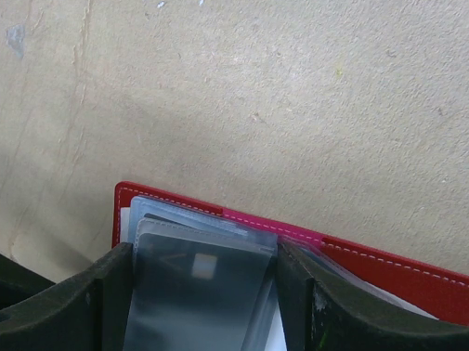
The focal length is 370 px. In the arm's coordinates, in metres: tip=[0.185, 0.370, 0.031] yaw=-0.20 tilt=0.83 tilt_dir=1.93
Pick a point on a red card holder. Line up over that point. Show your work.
Red card holder: pixel (458, 299)
Spot straight below the gripper: (204, 250)
Offset right in the picture ≈ 0.090 m
Offset up in the picture ≈ -0.009 m
Picture right, in the arm's axes = (cos(yaw), sin(yaw)) = (cos(-0.20), sin(-0.20)) = (0.980, -0.199)
Picture up, in the arm's axes = (-sin(yaw), cos(yaw)) = (0.199, 0.980)
Move = offset right × picture right + offset up × picture up = 0.090 × (0.980, -0.199) + (-0.009) × (0.199, 0.980) = (0.086, -0.027) m
New position = tip + move = (0.185, 0.370) + (0.086, -0.027) = (0.271, 0.343) m
Distance to move = √(0.086² + (-0.027)²) = 0.090 m
Lined up already (within 0.02 m)? 0.090 ≥ 0.02, so no
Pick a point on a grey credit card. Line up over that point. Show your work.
Grey credit card: pixel (196, 290)
Spot straight below the gripper: (204, 250)
Offset right in the picture ≈ 0.000 m
Offset up in the picture ≈ -0.014 m
Picture right, in the arm's axes = (cos(yaw), sin(yaw)) = (cos(-0.20), sin(-0.20)) = (0.980, -0.199)
Picture up, in the arm's axes = (-sin(yaw), cos(yaw)) = (0.199, 0.980)
Move = offset right × picture right + offset up × picture up = 0.000 × (0.980, -0.199) + (-0.014) × (0.199, 0.980) = (-0.003, -0.014) m
New position = tip + move = (0.185, 0.370) + (-0.003, -0.014) = (0.182, 0.356) m
Distance to move = √((-0.003)² + (-0.014)²) = 0.014 m
Lined up already (within 0.02 m)? 0.014 < 0.02, so yes
